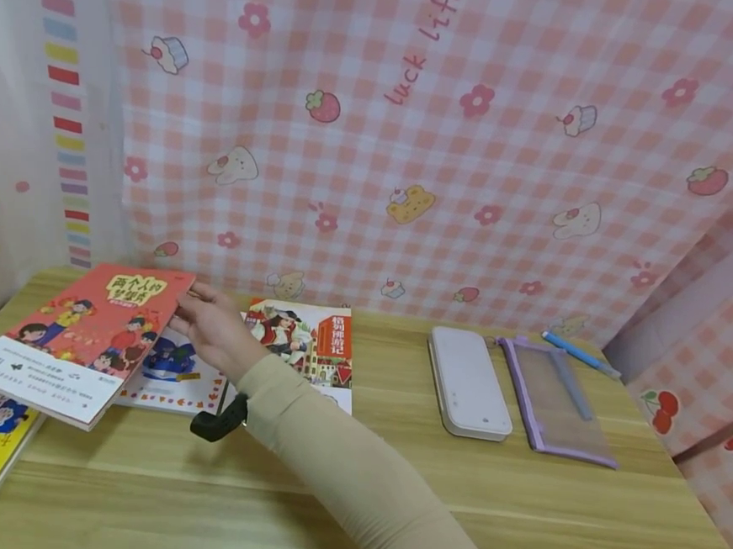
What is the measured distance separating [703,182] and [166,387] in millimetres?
760

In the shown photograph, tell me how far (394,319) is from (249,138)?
0.419m

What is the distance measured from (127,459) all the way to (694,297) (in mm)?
835

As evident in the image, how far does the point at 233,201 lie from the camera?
1.995ft

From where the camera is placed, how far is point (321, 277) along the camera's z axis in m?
0.715

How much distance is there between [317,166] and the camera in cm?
58.6

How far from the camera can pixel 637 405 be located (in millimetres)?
720

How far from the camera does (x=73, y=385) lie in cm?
41.4

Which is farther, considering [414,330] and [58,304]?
[414,330]

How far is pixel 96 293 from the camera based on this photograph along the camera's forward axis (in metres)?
0.519

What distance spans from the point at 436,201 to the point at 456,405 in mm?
320

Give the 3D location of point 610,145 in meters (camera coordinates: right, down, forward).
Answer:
(0.310, -0.185, 0.592)

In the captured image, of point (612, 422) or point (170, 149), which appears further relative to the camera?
point (612, 422)

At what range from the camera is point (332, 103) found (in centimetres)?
53.3

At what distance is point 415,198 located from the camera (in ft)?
2.012

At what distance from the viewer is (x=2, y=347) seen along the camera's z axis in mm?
425

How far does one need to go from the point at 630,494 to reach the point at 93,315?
0.730 meters

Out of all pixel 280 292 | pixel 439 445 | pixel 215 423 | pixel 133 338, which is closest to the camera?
pixel 215 423

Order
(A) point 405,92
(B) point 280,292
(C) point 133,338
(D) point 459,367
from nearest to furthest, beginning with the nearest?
(C) point 133,338 < (A) point 405,92 < (D) point 459,367 < (B) point 280,292

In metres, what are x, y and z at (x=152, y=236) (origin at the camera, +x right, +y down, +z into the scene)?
(-0.323, -0.065, 0.599)

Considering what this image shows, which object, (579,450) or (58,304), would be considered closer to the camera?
(58,304)

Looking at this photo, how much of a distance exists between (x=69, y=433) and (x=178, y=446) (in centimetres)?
12.9

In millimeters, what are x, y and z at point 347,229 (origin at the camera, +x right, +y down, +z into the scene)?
(-30, -77, 649)
